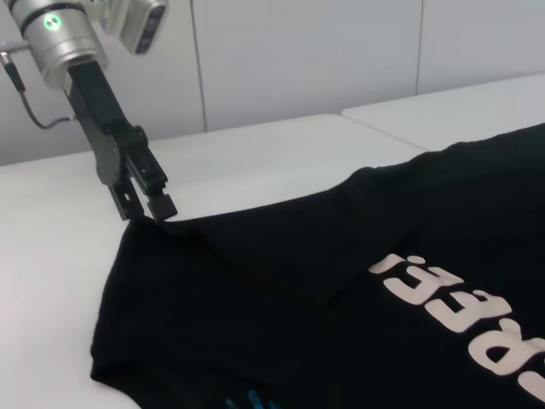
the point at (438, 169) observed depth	0.592 m.
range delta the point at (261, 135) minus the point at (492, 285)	0.373 m.
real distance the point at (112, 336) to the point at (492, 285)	0.268 m.
